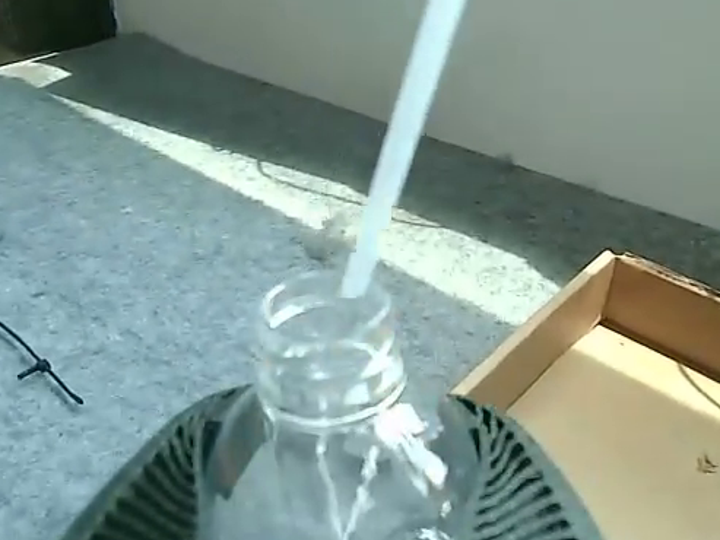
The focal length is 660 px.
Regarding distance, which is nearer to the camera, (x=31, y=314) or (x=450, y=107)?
(x=31, y=314)

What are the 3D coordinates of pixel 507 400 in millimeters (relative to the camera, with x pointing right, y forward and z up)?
(65, 288, -58)

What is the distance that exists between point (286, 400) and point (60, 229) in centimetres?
35.0

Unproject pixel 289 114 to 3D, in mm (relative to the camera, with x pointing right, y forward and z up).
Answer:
(-58, 549, 129)

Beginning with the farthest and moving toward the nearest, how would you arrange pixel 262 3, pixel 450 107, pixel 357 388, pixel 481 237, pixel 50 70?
pixel 50 70 > pixel 262 3 > pixel 450 107 > pixel 481 237 > pixel 357 388

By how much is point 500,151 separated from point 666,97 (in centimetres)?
12.1

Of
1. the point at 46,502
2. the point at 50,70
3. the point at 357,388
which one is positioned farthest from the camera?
the point at 50,70

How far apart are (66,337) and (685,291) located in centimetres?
30.0

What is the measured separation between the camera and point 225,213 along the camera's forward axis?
426 mm

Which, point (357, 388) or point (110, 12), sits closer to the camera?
point (357, 388)

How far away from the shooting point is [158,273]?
374mm

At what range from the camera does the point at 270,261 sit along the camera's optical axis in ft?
1.260

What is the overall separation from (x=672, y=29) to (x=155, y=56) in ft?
1.551

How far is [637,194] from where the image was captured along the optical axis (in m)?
0.437

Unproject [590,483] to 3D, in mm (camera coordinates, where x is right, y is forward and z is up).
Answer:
(93, 264, -86)

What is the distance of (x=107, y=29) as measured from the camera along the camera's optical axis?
69.2 cm

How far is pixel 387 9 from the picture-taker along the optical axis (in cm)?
49.1

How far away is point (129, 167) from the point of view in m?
0.475

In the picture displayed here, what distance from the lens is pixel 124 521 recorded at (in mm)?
85

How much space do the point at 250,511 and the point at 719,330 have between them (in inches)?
10.69

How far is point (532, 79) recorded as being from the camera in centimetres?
44.6

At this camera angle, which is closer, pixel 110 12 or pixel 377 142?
pixel 377 142

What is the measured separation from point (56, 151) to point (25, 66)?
194mm
